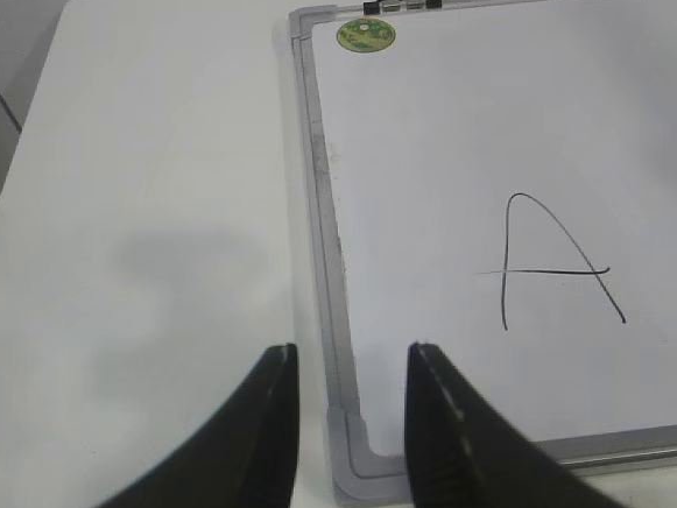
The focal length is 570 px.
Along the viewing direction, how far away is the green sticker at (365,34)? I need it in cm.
Approximately 59.5 centimetres
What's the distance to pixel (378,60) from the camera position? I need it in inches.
Approximately 22.4 inches
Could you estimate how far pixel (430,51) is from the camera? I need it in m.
Approximately 0.576 metres
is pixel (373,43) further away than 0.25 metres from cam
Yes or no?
Yes
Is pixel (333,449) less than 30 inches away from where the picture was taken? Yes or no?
Yes
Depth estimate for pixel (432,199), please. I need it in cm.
Approximately 45.6 centimetres
